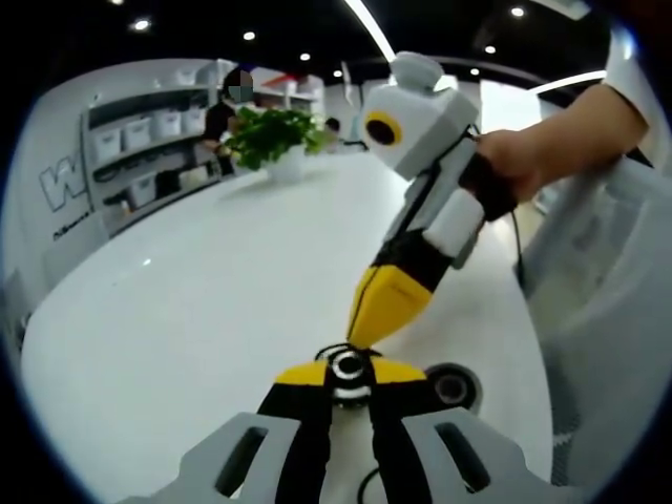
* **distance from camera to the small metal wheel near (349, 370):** 12.0 cm
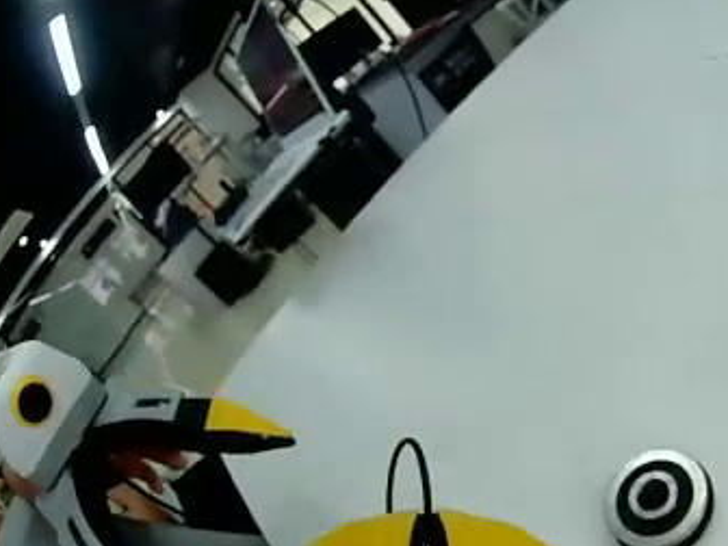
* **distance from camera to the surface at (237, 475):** 38.5 cm
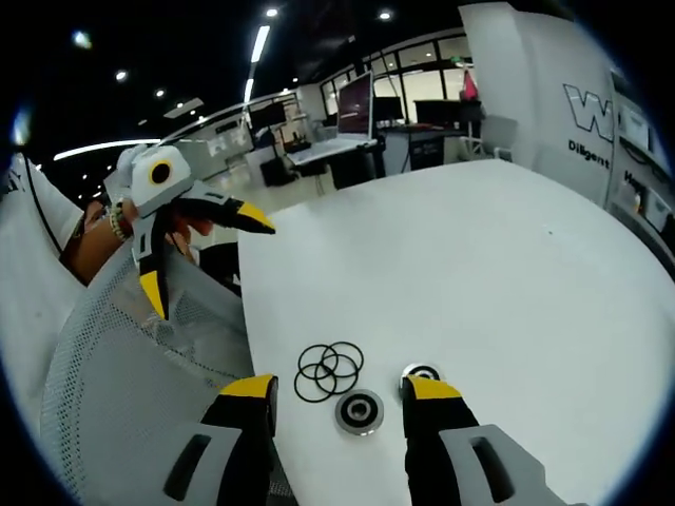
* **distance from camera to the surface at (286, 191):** 300.8 cm
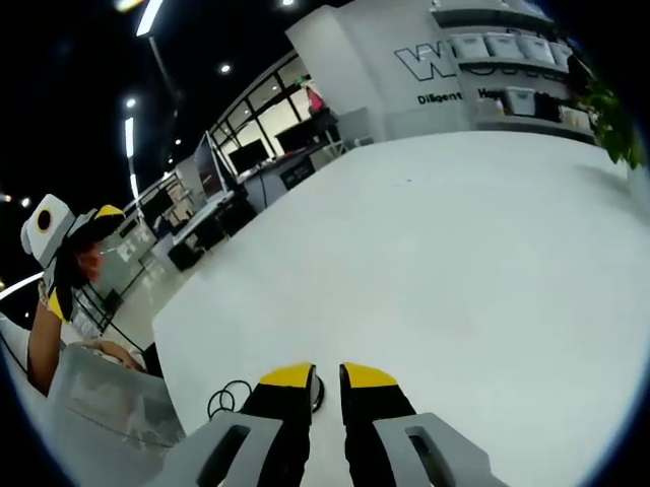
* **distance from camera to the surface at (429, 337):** 16.0 cm
